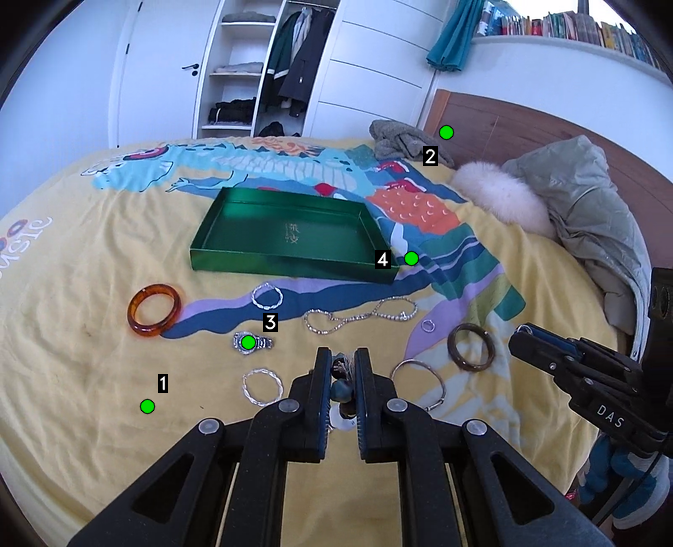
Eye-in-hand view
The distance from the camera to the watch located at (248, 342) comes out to 263 mm.
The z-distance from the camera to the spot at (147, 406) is 174 mm.
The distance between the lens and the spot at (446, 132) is 1140 mm.
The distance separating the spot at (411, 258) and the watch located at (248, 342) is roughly 310 mm.
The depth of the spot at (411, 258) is 447 mm.
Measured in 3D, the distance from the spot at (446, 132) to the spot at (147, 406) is 1547 mm.
